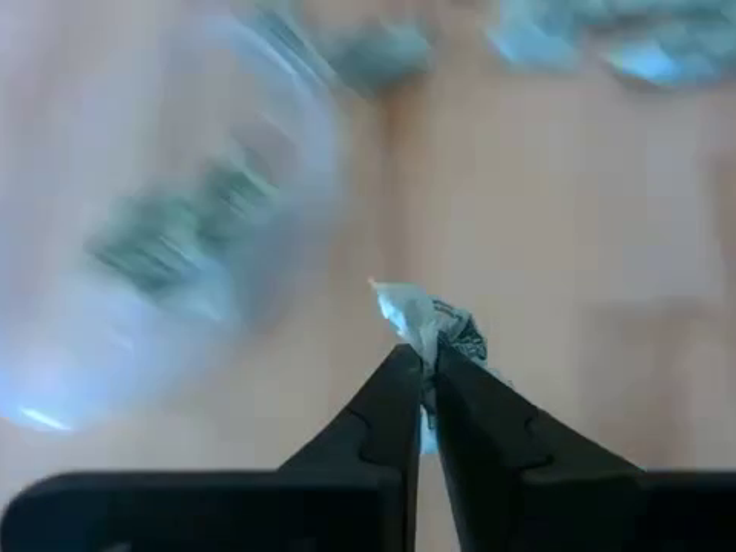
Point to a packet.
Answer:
(427, 321)

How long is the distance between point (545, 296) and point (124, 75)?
0.233 meters

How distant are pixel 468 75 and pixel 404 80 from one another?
2.6 cm

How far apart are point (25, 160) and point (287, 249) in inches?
6.71

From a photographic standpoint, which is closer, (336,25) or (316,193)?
(316,193)

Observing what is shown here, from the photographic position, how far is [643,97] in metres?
0.166

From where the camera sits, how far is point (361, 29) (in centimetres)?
21.5

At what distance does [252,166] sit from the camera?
211mm

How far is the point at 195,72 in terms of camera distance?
24.0 cm

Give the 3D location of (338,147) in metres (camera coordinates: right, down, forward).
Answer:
(-0.012, -0.051, 0.200)

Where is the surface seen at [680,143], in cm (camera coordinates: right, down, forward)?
(10.1, -4.3, 15.8)

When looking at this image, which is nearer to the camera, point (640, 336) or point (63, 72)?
point (640, 336)

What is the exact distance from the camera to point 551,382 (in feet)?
0.489

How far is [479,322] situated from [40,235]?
0.694 ft

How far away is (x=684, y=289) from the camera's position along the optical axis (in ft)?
0.475

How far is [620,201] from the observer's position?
15.8cm

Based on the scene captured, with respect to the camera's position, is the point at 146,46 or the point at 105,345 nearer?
the point at 105,345

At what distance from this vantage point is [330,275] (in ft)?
0.605
